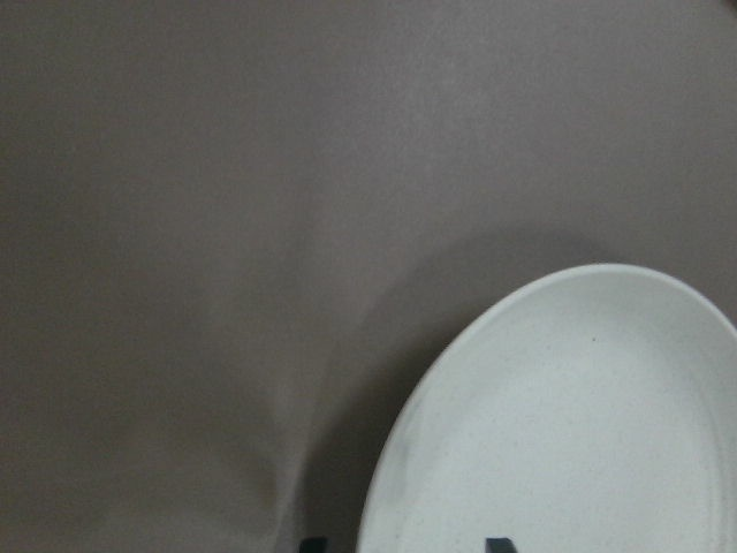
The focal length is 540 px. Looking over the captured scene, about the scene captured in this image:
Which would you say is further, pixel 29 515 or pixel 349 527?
pixel 349 527

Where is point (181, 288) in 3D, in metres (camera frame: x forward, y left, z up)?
(0.163, 0.057, -0.003)

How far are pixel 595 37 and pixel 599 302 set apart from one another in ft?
0.39

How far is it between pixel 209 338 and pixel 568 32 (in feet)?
0.64

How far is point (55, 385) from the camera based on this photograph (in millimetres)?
148

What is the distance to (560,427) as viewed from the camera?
212mm

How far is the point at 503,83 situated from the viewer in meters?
0.21

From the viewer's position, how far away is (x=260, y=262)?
0.565ft

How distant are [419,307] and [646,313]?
0.315ft

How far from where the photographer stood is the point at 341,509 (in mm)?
178

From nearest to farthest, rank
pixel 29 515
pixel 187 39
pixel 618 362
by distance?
pixel 29 515 → pixel 187 39 → pixel 618 362

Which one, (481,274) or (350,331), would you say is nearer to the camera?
(350,331)

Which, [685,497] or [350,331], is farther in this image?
[685,497]

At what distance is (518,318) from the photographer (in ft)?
0.65

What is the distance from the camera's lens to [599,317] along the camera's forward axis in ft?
0.70

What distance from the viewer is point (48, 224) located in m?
0.15

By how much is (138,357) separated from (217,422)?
0.03 metres

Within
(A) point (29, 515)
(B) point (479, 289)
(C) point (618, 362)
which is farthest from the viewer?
(C) point (618, 362)

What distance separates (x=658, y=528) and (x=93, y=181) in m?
0.26

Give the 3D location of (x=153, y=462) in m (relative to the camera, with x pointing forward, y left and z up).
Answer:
(0.157, 0.063, -0.054)

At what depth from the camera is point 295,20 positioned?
181 millimetres

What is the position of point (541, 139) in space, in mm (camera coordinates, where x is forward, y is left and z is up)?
(220, -71, 57)

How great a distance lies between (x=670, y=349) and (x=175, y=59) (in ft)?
0.72
